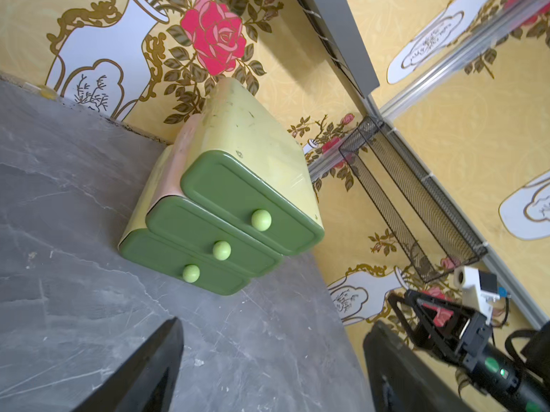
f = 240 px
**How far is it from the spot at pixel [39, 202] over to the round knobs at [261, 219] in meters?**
0.276

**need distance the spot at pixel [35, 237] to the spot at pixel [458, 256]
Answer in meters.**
0.807

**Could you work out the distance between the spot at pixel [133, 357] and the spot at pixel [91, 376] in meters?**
0.258

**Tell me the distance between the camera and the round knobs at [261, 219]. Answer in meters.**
0.274

